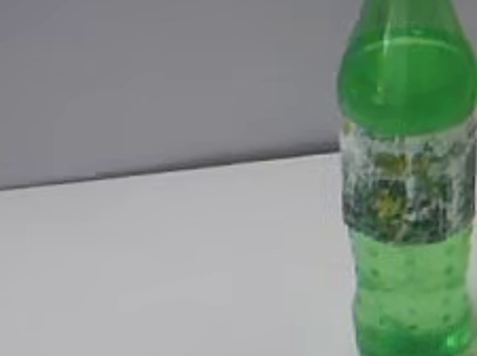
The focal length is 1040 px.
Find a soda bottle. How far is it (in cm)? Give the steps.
Pixel: (412, 70)
Edges: (342, 136), (475, 136)
Apparent span = 475 - 342 = 133 px
Real span ≈ 5.2 cm
Depth = focal length × real span / apparent span = 1040 × 5.2 / 133 = 40.7 cm
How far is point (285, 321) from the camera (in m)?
0.517
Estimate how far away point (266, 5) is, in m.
0.595
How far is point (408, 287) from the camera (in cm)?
45.1
